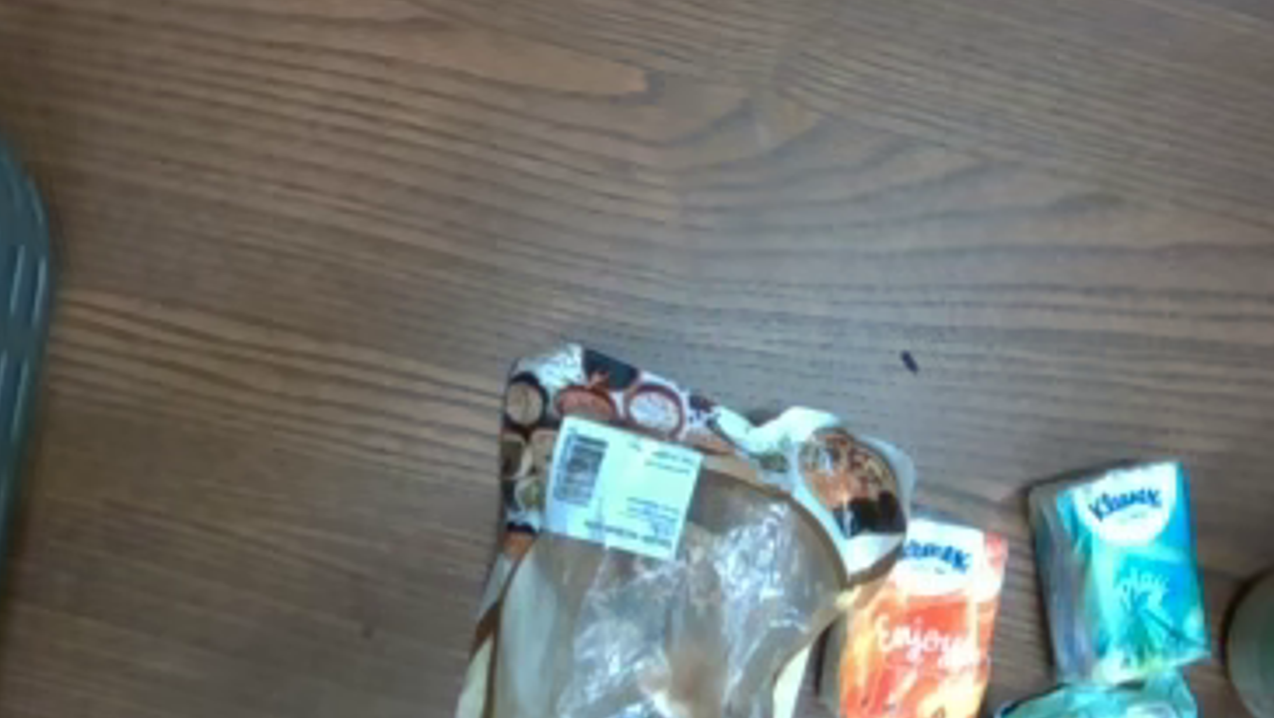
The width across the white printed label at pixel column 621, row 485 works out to 48 millimeters.
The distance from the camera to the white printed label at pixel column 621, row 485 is 377 millimeters.
